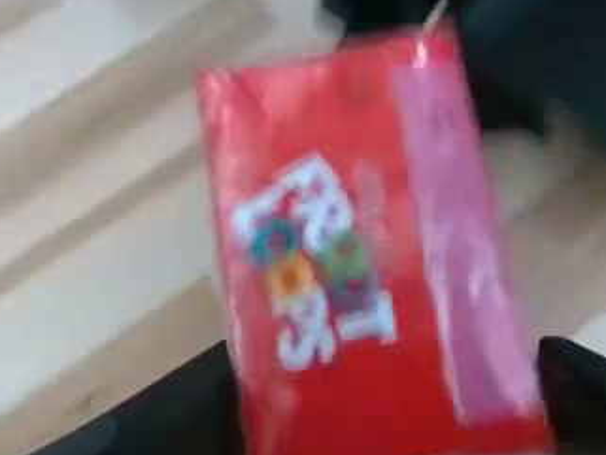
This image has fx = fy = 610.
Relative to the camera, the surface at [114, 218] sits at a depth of 0.211 metres.
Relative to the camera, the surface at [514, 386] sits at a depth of 0.084 metres.
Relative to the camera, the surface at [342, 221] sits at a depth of 0.091 metres.
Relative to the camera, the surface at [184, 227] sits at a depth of 0.209 metres.
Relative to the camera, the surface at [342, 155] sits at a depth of 0.094 metres.
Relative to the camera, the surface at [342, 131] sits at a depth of 0.095 metres.
